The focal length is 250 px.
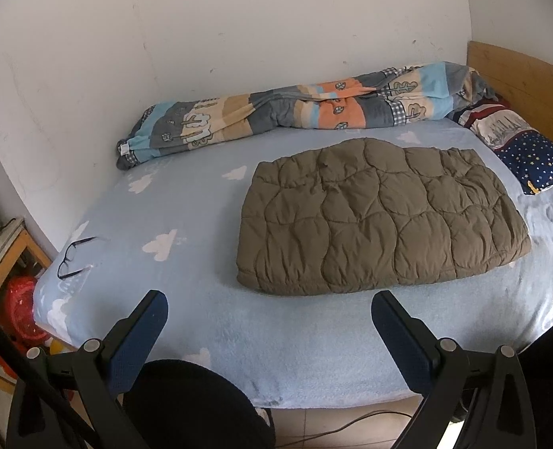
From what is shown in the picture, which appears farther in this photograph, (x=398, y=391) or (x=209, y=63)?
(x=209, y=63)

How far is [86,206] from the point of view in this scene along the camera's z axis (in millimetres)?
729

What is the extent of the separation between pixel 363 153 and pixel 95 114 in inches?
40.28

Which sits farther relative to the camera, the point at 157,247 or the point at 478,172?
the point at 157,247

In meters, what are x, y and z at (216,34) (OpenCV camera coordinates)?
(-0.315, -1.019, 0.993)

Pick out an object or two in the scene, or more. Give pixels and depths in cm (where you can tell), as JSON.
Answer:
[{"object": "folded brown quilted jacket", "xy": [380, 220], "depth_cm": 33.2}, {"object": "red bag", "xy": [21, 313]}, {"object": "bed", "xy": [199, 313], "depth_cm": 37.1}, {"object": "rolled patchwork duvet", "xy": [291, 109], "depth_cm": 84.4}, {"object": "eyeglasses", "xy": [72, 256], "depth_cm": 52.2}]

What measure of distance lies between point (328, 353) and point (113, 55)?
1.383 m

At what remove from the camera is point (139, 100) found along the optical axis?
104.2 cm

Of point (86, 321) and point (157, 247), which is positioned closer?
point (86, 321)

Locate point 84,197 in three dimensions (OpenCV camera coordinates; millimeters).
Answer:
(-725, -102, 714)

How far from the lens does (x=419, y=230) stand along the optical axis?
309 millimetres

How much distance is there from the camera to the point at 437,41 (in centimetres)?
88.0

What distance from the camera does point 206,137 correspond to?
35.15 inches

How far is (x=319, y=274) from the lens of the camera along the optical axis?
12.68 inches

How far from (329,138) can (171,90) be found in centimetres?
103.3

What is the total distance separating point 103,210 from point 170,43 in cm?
102.6

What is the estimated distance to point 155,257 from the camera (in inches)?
19.29

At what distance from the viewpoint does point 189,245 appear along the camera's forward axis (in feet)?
1.637
